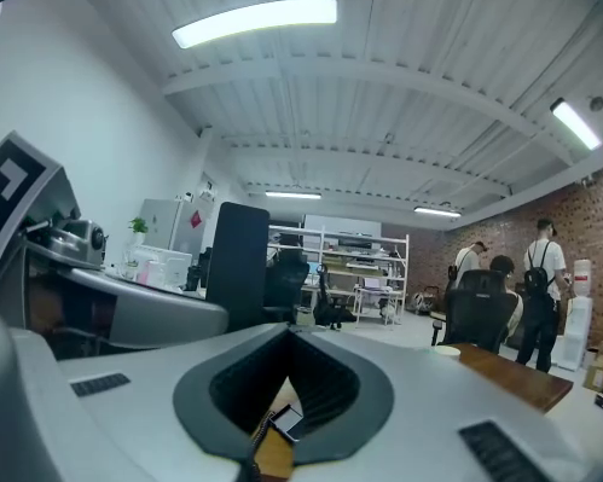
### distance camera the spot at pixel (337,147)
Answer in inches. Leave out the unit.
103.0

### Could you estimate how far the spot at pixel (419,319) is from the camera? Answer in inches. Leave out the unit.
133.6

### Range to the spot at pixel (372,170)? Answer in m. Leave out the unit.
2.957

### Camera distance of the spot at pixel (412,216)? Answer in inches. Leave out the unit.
156.3

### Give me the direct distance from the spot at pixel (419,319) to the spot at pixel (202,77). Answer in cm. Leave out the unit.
526.6

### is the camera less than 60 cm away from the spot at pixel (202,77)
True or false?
false

